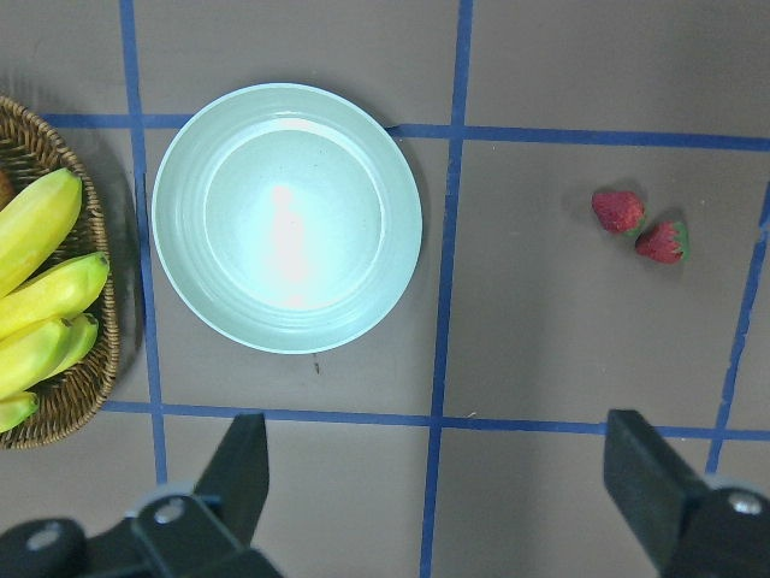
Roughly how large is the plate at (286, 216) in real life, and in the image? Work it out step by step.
Physical size: about 19.6 cm
Edge pixels: (189, 121), (384, 316)
Apparent size = sqrt((384 - 189)^2 + (316 - 121)^2) = 276 px
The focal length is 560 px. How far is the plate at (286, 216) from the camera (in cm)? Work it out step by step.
Depth = focal length * physical size / apparent size = 560 * 19.6 / 276 = 39.8 cm
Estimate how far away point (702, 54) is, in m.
0.40
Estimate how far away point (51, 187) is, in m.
0.37
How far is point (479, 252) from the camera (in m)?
0.44
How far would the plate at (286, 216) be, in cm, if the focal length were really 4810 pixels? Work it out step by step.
Depth = focal length * physical size / apparent size = 4810 * 19.6 / 276 = 341.6 cm
